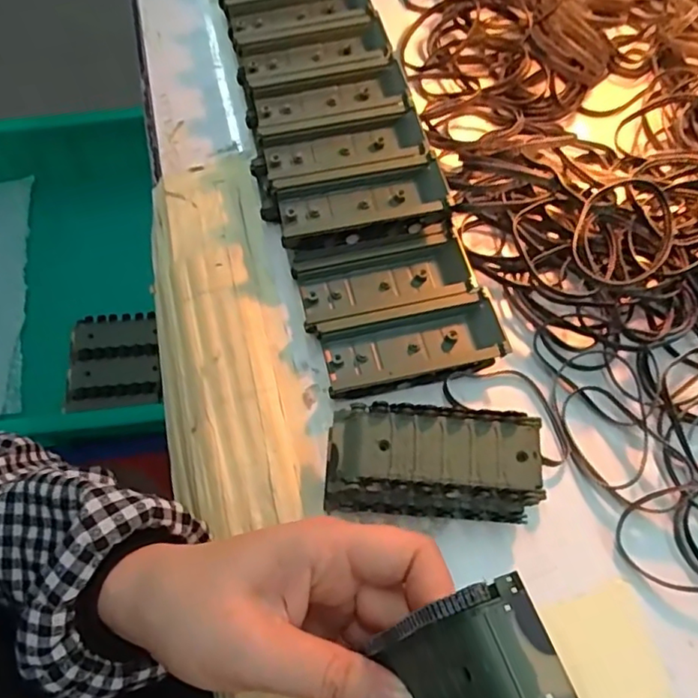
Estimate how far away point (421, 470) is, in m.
0.279
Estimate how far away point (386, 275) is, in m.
0.341
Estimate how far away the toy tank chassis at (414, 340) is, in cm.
33.2
